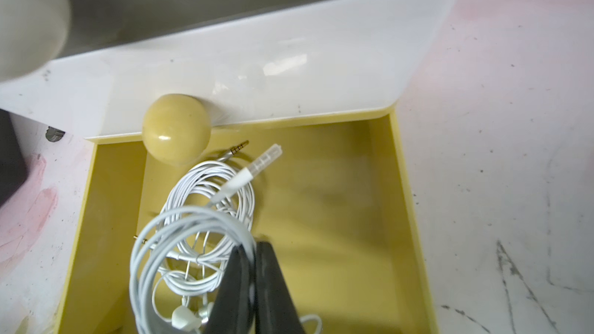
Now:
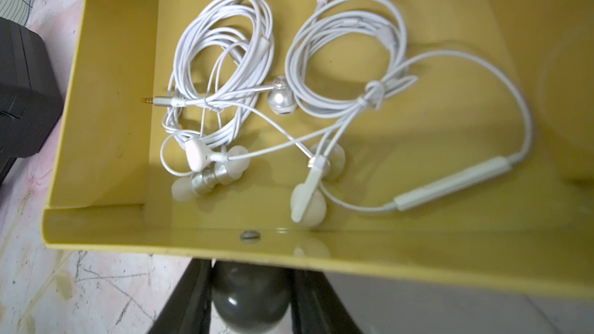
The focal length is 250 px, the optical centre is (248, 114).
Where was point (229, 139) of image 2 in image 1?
[211, 289]
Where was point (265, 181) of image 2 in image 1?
hidden
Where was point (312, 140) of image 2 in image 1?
hidden
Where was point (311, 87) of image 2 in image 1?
hidden
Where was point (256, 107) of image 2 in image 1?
hidden
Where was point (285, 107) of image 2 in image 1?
hidden
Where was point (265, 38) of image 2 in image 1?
[247, 216]
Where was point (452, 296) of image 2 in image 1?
out of view
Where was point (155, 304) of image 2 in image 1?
out of view
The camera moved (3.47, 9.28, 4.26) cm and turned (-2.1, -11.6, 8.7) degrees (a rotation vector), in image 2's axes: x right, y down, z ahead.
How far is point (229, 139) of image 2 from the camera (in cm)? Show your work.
Match in image 1: (211, 289)
Lens distortion: small, but non-square pixels can throw off triangulation
Estimated depth ~ 13.3 cm
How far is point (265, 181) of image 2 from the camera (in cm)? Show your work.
Match in image 1: hidden, so can't triangulate
Estimated depth ~ 12.5 cm
